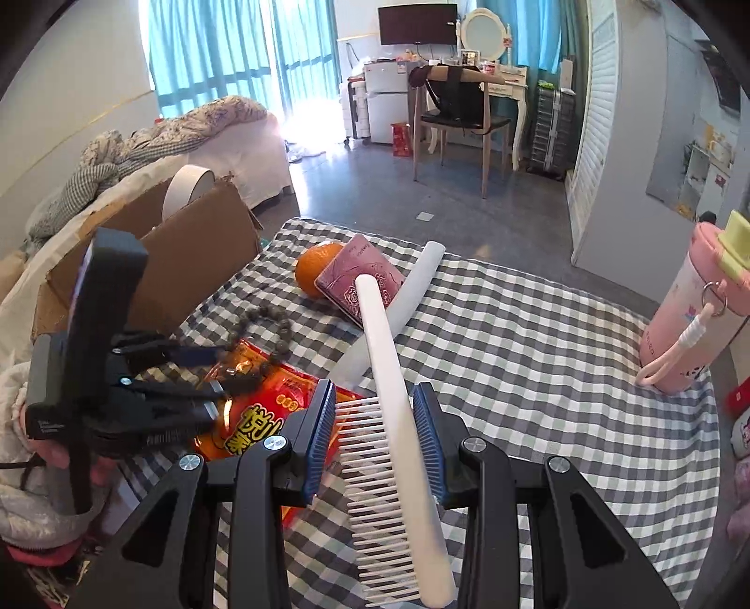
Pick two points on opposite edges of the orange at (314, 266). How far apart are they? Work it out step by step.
Physical size ≈ 4.9 cm
Edge pixels: (304, 292), (324, 243)
Size in the image = √((324 - 304)² + (292 - 243)²) = 53 px
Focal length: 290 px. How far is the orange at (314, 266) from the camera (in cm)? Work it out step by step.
Depth = focal length × physical size / size in the image = 290 × 4.9 / 53 = 26.8 cm
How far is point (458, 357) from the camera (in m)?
0.216
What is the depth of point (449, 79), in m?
0.996
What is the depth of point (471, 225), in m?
1.286
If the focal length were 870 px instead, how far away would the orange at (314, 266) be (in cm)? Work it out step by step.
Depth = focal length × physical size / size in the image = 870 × 4.9 / 53 = 80.4 cm
